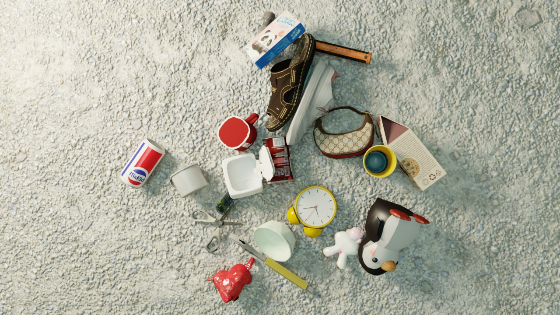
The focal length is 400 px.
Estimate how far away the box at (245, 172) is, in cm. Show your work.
Endpoints: (225, 182), (274, 165)
Physical size ~ 13.6 cm
Apparent size = sqrt((274 - 225)**2 + (182 - 165)**2) = 52 px
Distance from the camera = focal length * physical size / apparent size = 400 * 13.6 / 52 = 104.6 cm
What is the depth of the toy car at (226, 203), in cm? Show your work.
Endpoints: (217, 211), (230, 197)
Physical size ~ 5.4 cm
Apparent size = sqrt((230 - 217)**2 + (211 - 197)**2) = 19 px
Distance from the camera = focal length * physical size / apparent size = 400 * 5.4 / 19 = 113.7 cm
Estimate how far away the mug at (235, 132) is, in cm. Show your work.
Endpoints: (217, 133), (257, 133)
Physical size ~ 10.6 cm
Apparent size = 257 - 217 = 40 px
Distance from the camera = focal length * physical size / apparent size = 400 * 10.6 / 40 = 106.0 cm
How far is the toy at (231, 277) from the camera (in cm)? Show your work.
Endpoints: (215, 287), (255, 260)
Physical size ~ 12.9 cm
Apparent size = sqrt((255 - 215)**2 + (287 - 260)**2) = 48 px
Distance from the camera = focal length * physical size / apparent size = 400 * 12.9 / 48 = 107.5 cm
